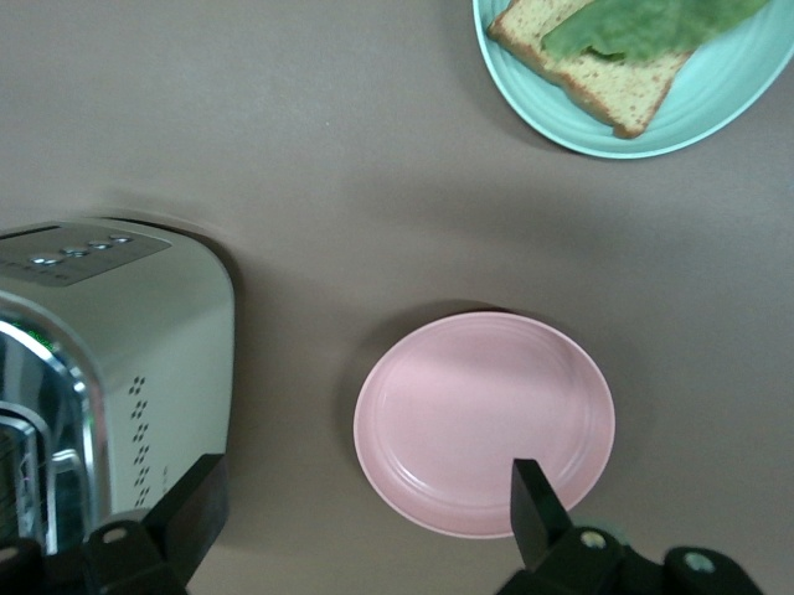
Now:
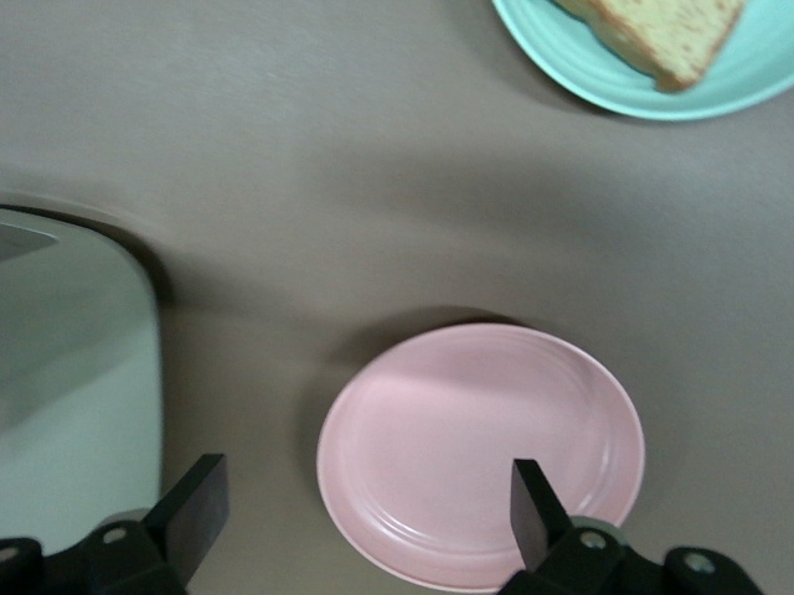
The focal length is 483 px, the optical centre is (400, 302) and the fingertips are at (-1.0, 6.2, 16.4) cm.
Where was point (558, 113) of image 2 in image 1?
[542, 152]
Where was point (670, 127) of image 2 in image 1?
[626, 163]
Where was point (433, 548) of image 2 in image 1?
[445, 502]
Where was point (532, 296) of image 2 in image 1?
[526, 292]
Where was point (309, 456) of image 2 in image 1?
[347, 422]
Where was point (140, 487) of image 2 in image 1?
[215, 439]
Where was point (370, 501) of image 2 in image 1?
[394, 461]
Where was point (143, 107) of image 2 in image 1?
[230, 146]
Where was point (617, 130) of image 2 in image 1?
[587, 165]
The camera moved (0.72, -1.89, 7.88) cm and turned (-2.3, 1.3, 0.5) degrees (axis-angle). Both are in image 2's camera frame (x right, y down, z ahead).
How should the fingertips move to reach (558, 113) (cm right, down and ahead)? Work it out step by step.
Same point in image 1: (542, 152)
Lens distortion: small
Corrected for the turn = (542, 152) rotated by (2.3, -1.3, -0.5) degrees = (531, 130)
Disparity in x = 531 - 558 = -27 px
Pixels from centre = 531 - 400 = 131 px
Depth = (focal length * move right - pixels from centre * move ahead) / disparity = (483 * 0.72 - 131 * 7.88) / (-27) = (347.76 - 1032.28) / (-27) = -684.52 / (-27) = 25.4 cm
Right of the camera ≈ 8.4 cm
Down from the camera ≈ -10.0 cm
Offset = (right, down, depth) - fingertips = (8.4, -10.0, 25.4) - (-1.0, 6.2, 16.4) = (9.4, -16.2, 9.0) cm
Between the fingers? no
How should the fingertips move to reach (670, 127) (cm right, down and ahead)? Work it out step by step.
Same point in image 1: (626, 163)
Lens distortion: small
Corrected for the turn = (626, 163) rotated by (2.3, -1.3, -0.5) degrees = (614, 141)
Disparity in x = 614 - 670 = -56 px
Pixels from centre = 614 - 400 = 214 px
Depth = (focal length * move right - pixels from centre * move ahead) / disparity = (483 * 0.72 - 214 * 7.88) / (-56) = (347.76 - 1686.32) / (-56) = -1338.56 / (-56) = 23.9 cm
Right of the camera ≈ 13.5 cm
Down from the camera ≈ -8.8 cm
Offset = (right, down, depth) - fingertips = (13.5, -8.8, 23.9) - (-1.0, 6.2, 16.4) = (14.5, -15.0, 7.5) cm
Between the fingers? no
